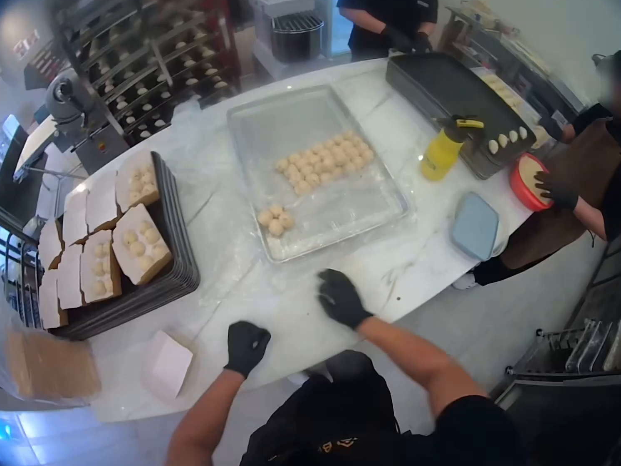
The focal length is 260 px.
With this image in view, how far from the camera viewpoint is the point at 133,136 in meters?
0.88

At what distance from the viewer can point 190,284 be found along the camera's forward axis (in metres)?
0.55

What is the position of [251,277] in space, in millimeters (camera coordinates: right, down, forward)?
(-143, 108, 600)

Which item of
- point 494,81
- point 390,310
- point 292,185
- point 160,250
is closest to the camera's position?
point 160,250

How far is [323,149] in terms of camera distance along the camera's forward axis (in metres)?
0.72

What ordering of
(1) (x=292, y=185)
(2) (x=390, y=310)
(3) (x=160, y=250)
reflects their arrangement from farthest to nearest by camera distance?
(1) (x=292, y=185)
(2) (x=390, y=310)
(3) (x=160, y=250)

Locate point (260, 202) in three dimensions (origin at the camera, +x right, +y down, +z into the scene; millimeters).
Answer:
(-133, -79, 661)

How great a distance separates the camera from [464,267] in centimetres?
60.8

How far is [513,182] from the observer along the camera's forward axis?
2.266 ft

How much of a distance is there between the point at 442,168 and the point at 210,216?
67.5 centimetres

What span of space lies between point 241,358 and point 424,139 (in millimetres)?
889

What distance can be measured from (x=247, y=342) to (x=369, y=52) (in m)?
1.39

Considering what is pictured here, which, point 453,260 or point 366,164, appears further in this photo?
point 366,164

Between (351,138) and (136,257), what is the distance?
0.68m

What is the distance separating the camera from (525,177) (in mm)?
633

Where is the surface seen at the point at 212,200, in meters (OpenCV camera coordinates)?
(-0.276, -0.091, 0.682)

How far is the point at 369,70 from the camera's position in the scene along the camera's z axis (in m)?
0.90

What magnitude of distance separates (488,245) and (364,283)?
0.40 meters

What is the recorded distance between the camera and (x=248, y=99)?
0.81 metres

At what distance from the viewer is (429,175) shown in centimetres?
68.2

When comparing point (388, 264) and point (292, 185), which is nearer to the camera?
point (388, 264)

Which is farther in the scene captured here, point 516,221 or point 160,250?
point 516,221

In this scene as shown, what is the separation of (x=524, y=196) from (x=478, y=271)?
1.856 feet
